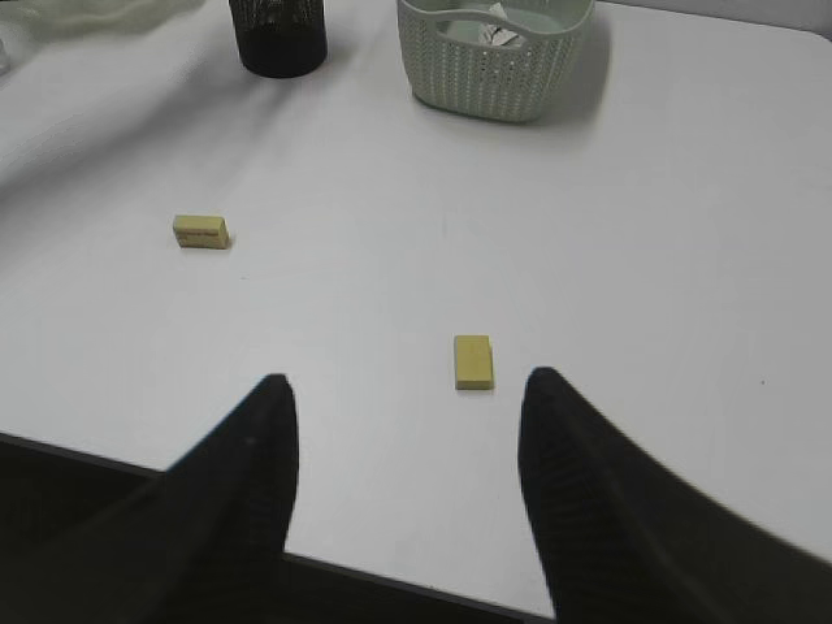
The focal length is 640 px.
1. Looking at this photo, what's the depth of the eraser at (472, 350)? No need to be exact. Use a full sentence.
The eraser at (472, 350) is at a depth of 377 millimeters.
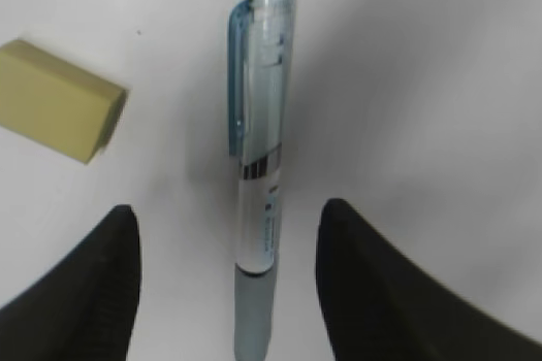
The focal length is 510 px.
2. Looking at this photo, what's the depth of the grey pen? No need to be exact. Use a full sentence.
The grey pen is at a depth of 115 millimeters.
